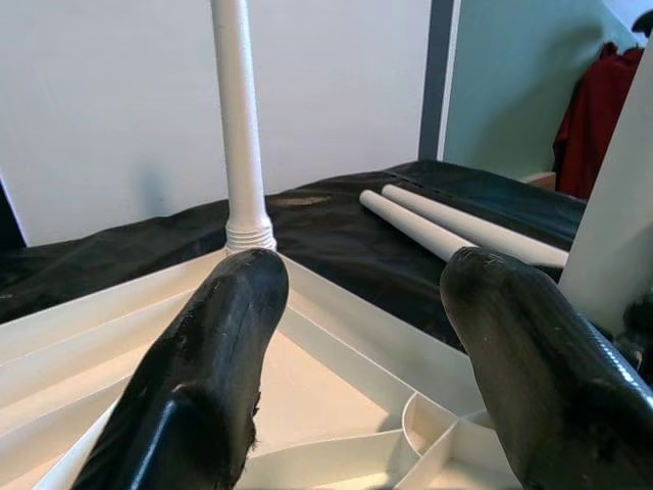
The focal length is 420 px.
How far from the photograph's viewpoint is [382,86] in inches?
32.88

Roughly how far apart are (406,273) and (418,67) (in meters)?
0.583

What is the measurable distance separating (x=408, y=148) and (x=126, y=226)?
23.83 inches

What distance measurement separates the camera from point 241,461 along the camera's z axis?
71mm

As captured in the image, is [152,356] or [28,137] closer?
[152,356]

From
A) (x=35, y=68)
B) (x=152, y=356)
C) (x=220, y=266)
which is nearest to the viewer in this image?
(x=152, y=356)

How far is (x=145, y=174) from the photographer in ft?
1.912

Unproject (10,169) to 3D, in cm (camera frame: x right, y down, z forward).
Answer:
(-39.4, -9.6, 49.5)

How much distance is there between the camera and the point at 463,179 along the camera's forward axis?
858mm

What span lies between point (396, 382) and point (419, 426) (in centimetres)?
3.2

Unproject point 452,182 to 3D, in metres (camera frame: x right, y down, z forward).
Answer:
(0.244, -0.135, 0.840)

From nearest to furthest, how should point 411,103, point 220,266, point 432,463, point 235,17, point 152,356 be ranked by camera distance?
point 152,356 < point 220,266 < point 432,463 < point 235,17 < point 411,103

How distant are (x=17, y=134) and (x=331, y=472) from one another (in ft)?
1.742

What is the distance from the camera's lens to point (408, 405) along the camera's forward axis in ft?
0.853

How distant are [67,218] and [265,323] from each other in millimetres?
572

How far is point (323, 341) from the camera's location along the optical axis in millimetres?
321

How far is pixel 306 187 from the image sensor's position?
2.558 feet

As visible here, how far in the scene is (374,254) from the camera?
546 millimetres

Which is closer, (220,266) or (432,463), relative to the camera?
(220,266)

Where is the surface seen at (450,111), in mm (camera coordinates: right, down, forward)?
(298, -346, 1039)

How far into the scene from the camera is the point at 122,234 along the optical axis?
23.16 inches

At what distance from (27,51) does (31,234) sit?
0.220 metres

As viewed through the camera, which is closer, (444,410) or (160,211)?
(444,410)
